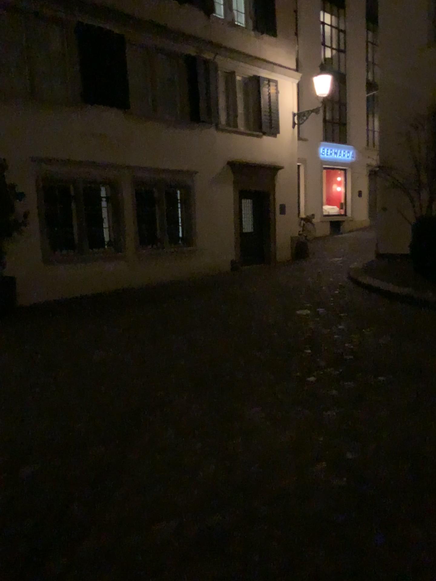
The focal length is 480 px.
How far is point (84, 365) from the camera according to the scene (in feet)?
14.9

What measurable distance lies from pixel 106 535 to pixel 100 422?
121 cm

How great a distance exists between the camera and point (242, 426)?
3027 mm

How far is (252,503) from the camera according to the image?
223 centimetres

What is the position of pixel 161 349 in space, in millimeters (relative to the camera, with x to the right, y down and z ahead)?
(-573, 672, 4895)

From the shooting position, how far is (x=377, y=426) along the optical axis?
9.54 feet

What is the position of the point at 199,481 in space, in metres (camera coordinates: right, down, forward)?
(-0.09, 1.01, 2.45)

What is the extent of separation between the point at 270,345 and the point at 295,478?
7.91 ft

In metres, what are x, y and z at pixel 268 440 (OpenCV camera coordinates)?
(0.30, 0.93, 2.83)

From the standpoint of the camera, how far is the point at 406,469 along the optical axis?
2418 mm

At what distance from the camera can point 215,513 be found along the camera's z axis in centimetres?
218

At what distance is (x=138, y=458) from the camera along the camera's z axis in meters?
2.73

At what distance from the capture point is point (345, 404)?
10.7ft

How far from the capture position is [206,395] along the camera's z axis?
11.8 ft
